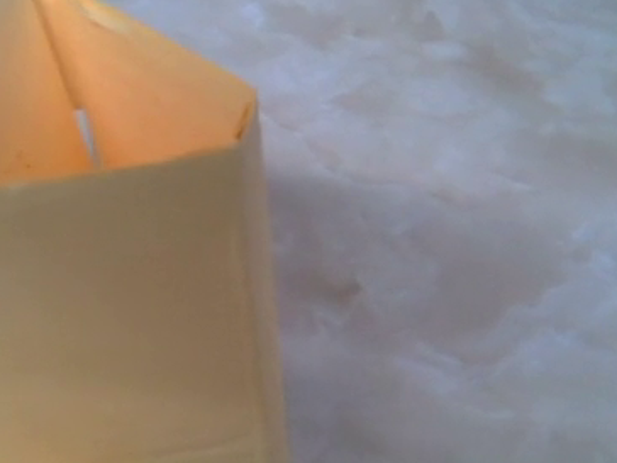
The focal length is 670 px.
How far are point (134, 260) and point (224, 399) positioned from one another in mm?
22

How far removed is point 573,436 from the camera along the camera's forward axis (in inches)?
7.10

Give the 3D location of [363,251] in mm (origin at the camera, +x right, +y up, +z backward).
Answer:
(17, -7, -212)

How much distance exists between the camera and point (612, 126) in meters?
0.265

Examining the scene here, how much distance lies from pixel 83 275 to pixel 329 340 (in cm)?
13.2

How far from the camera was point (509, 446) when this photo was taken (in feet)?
0.578

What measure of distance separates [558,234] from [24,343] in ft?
0.637

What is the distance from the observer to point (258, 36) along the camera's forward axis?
275mm

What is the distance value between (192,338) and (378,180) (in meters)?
0.168

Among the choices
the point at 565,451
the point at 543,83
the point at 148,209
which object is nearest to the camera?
the point at 148,209

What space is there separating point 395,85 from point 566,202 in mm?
77

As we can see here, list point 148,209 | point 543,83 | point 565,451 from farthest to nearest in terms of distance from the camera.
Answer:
point 543,83
point 565,451
point 148,209

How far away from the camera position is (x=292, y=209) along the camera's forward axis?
220mm

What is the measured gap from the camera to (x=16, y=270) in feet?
0.205

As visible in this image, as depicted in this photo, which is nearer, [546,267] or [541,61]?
[546,267]

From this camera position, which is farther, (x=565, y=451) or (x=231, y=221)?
(x=565, y=451)

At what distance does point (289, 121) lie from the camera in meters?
0.246

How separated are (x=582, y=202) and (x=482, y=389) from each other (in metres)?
0.087

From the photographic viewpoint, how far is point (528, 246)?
221mm

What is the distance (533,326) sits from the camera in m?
0.202

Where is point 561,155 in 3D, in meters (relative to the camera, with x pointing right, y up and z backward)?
(0.091, 0.027, -0.251)

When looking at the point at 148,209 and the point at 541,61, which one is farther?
the point at 541,61

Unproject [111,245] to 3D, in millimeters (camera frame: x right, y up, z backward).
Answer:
(-19, -1, -62)
